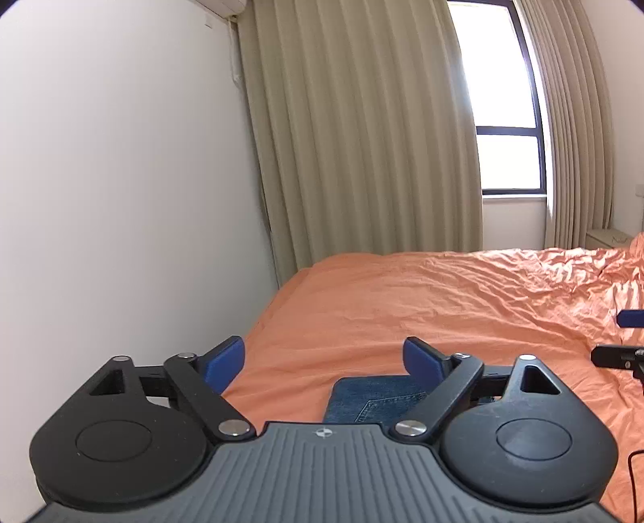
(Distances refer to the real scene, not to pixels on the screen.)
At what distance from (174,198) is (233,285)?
1.943 ft

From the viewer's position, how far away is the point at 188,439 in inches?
2.09

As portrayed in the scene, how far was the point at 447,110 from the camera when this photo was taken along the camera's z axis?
58.57 inches

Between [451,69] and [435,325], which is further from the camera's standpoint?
[451,69]

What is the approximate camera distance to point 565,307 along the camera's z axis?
2.297 ft

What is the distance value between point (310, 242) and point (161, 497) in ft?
6.294

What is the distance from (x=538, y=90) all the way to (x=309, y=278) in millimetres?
1956

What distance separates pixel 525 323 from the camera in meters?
0.674

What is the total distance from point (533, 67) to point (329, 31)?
139.0 centimetres

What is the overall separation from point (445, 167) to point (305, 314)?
129.1 cm

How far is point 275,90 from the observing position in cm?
165.1

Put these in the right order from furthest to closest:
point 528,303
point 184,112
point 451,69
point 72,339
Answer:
point 451,69 > point 184,112 > point 528,303 > point 72,339

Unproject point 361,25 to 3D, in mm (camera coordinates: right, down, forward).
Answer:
(248, -1500, 1386)

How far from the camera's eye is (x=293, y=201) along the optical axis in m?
1.886

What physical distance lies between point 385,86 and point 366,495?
1885mm

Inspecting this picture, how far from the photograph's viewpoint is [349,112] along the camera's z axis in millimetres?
1620

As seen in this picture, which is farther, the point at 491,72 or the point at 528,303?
the point at 491,72

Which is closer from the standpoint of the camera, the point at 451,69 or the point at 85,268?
the point at 85,268

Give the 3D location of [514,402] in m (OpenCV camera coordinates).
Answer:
(0.051, 0.036, 0.062)

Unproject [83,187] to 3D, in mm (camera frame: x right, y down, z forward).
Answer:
(-732, -250, 683)

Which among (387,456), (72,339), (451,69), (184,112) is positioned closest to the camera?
(387,456)

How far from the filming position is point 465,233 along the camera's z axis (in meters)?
1.707

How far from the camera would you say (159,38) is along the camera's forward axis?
905 millimetres
